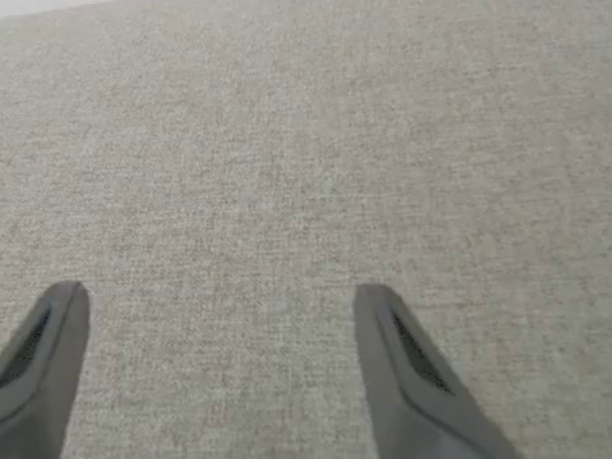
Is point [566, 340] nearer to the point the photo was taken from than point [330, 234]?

yes

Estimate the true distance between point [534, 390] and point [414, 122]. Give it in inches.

approx. 3.6 inches

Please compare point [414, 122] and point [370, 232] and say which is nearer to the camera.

point [370, 232]

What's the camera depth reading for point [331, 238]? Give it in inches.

approx. 6.5 inches

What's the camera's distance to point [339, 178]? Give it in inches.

approx. 7.2 inches

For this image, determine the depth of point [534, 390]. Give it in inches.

approx. 5.2 inches

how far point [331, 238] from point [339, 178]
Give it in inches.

approx. 0.9 inches

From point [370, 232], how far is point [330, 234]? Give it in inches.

approx. 0.4 inches

